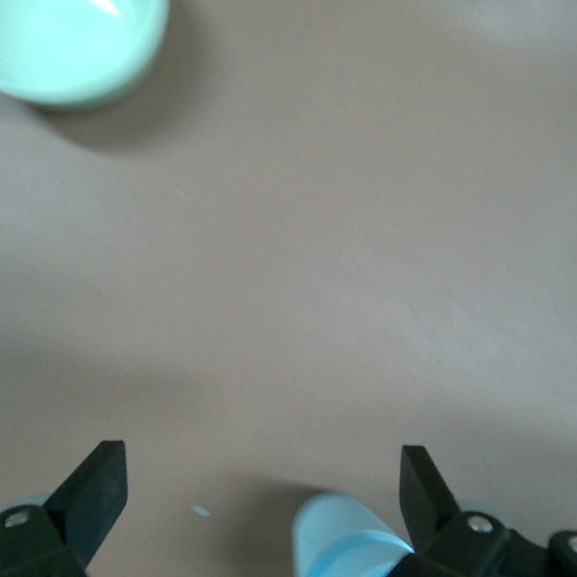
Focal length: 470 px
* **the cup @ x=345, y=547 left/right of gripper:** right
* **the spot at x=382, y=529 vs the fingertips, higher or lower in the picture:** lower
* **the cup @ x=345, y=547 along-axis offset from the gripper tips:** 8 cm
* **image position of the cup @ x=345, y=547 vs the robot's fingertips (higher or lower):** lower
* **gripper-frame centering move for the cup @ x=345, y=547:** 4 cm to the right; 9 cm down
